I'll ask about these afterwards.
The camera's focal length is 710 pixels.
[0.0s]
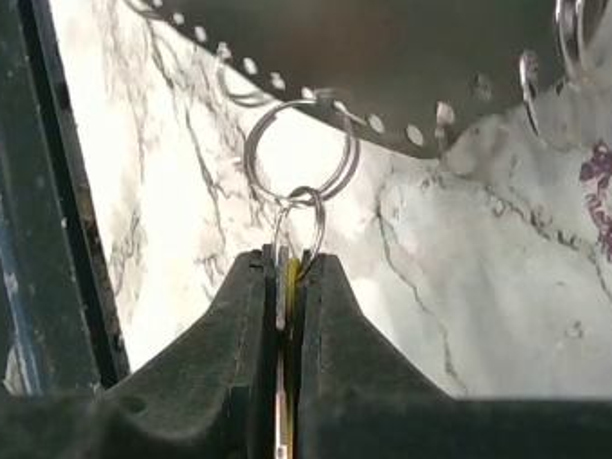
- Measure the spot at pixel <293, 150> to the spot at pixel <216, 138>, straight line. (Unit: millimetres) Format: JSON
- {"result_mm": 37}
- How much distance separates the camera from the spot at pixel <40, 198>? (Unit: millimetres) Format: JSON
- {"result_mm": 333}
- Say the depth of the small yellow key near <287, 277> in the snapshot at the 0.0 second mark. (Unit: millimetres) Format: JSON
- {"result_mm": 123}
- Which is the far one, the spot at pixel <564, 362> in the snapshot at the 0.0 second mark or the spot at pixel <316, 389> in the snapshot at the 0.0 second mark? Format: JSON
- {"result": "spot at pixel <564, 362> in the snapshot at the 0.0 second mark"}
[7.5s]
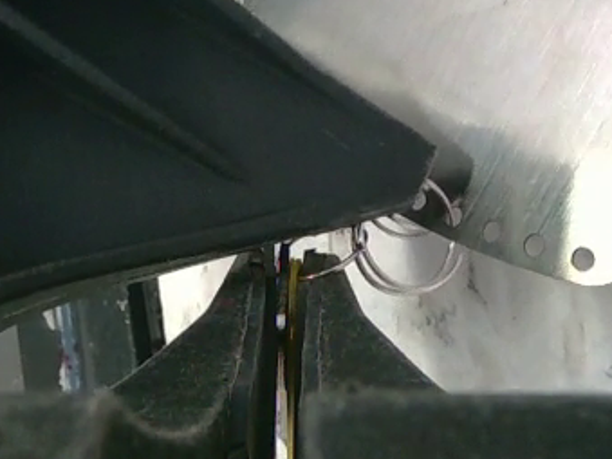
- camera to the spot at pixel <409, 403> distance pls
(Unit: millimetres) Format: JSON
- {"result_mm": 35}
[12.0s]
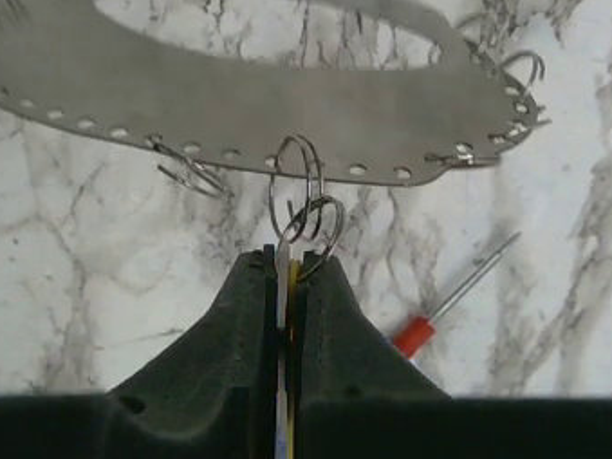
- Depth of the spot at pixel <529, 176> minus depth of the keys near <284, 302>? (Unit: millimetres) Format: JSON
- {"result_mm": 291}
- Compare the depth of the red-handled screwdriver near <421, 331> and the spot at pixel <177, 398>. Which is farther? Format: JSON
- {"result": "red-handled screwdriver near <421, 331>"}
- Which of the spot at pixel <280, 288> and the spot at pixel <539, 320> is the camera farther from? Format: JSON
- {"result": "spot at pixel <539, 320>"}
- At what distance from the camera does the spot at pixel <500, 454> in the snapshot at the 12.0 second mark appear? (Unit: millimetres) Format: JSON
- {"result_mm": 33}
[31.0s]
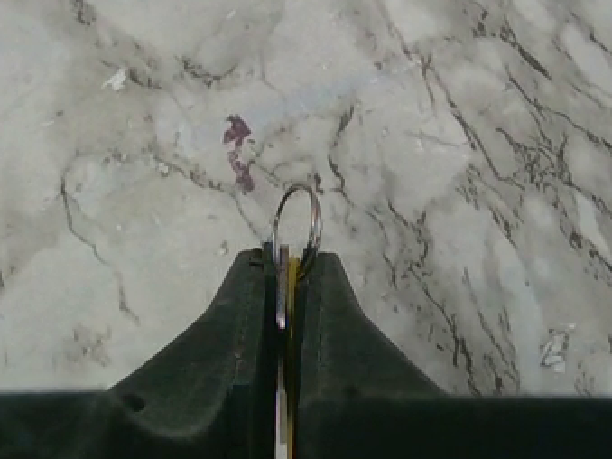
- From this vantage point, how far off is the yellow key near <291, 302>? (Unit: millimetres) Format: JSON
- {"result_mm": 110}
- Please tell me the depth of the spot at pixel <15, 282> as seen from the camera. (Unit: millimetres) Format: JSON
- {"result_mm": 236}
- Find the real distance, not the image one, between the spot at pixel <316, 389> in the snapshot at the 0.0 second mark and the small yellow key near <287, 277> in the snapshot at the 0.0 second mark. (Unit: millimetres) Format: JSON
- {"result_mm": 46}
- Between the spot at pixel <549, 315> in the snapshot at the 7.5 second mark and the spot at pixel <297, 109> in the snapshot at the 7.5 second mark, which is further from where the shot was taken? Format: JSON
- {"result": "spot at pixel <549, 315> in the snapshot at the 7.5 second mark"}
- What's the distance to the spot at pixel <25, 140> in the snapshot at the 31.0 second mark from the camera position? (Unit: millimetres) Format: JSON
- {"result_mm": 240}
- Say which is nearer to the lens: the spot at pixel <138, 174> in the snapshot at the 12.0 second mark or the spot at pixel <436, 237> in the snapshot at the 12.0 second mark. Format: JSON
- {"result": "spot at pixel <138, 174> in the snapshot at the 12.0 second mark"}
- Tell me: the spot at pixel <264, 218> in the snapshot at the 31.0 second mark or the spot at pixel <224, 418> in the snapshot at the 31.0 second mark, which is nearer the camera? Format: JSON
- {"result": "spot at pixel <224, 418> in the snapshot at the 31.0 second mark"}
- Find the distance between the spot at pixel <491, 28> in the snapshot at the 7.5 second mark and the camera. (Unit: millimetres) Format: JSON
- {"result_mm": 168}
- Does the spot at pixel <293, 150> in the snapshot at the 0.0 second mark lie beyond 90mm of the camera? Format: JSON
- {"result": true}
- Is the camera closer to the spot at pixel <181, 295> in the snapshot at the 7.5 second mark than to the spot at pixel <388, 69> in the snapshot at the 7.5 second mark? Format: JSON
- {"result": false}
